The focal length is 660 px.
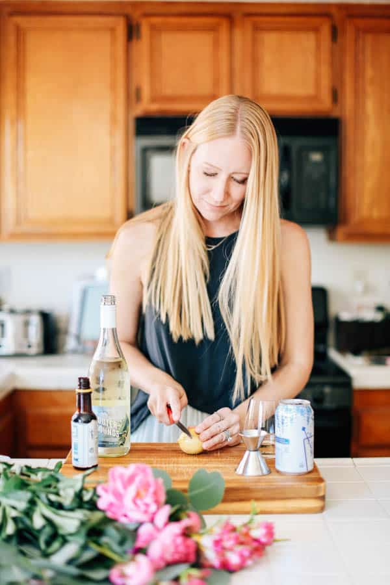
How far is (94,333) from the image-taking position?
3.10 metres

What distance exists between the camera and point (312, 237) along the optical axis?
10.8ft

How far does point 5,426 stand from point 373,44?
2263mm

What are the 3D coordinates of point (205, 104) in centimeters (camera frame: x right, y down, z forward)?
(4, -82, 290)

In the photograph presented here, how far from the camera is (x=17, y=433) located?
277 cm

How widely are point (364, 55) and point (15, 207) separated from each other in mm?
1689

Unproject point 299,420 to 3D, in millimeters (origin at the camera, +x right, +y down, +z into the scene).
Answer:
(184, 226, 1170)

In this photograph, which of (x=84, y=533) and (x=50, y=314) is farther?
(x=50, y=314)

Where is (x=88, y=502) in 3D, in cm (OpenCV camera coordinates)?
(-15, 30, 97)

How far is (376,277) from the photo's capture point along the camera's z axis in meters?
3.32

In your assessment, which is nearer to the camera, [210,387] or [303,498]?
[303,498]

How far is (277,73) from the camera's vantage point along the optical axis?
291 centimetres

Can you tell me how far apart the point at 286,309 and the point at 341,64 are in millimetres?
1741

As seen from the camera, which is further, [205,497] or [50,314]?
[50,314]

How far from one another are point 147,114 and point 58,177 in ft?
1.59

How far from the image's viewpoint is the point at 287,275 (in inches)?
64.5

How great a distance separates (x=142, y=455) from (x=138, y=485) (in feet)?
1.22

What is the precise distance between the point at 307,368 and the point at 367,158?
64.6 inches

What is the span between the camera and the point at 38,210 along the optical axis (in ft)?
9.70

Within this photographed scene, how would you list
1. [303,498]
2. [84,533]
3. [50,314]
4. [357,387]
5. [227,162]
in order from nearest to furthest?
1. [84,533]
2. [303,498]
3. [227,162]
4. [357,387]
5. [50,314]

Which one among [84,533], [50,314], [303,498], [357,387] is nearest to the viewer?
[84,533]

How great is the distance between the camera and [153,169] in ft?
9.46

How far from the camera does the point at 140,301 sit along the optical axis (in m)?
1.69
